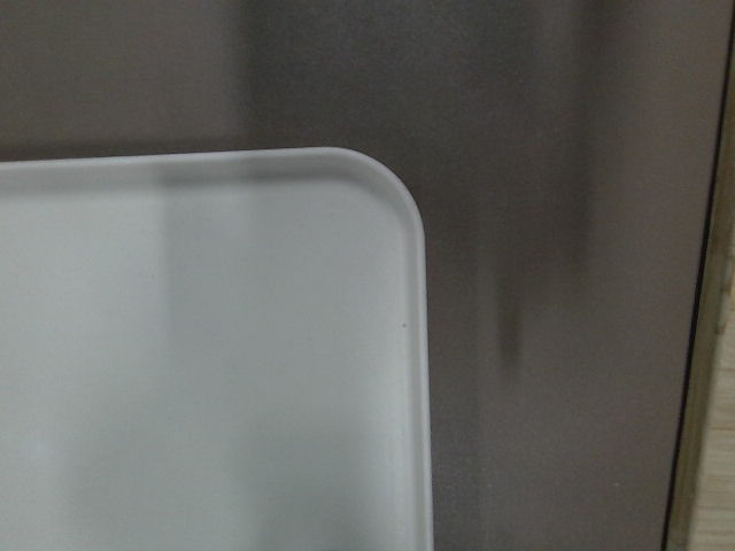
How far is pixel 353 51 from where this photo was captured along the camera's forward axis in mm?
194

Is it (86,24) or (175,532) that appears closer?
(86,24)

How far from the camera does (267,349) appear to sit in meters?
0.206

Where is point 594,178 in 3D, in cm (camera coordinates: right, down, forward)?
(8.4, -3.6, 19.9)

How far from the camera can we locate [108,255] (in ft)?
0.663

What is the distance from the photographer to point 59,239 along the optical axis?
201mm

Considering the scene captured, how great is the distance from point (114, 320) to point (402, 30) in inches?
6.06

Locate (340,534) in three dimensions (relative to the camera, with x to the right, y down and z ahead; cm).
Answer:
(-1.2, 10.6, 21.5)

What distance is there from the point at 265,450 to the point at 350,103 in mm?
138

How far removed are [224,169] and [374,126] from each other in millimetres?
58

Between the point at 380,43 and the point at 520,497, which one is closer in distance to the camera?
the point at 380,43

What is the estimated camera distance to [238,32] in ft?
0.633

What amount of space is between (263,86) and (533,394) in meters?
0.156

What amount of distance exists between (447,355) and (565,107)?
0.338ft

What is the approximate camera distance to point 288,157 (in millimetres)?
198

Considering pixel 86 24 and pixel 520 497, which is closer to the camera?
pixel 86 24

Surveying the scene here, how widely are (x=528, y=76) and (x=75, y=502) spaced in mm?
242

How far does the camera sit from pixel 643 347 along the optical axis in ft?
0.676

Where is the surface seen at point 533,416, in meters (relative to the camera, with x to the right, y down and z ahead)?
(0.065, 0.056, 0.209)

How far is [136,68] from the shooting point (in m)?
0.194

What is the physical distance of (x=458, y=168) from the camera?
199mm
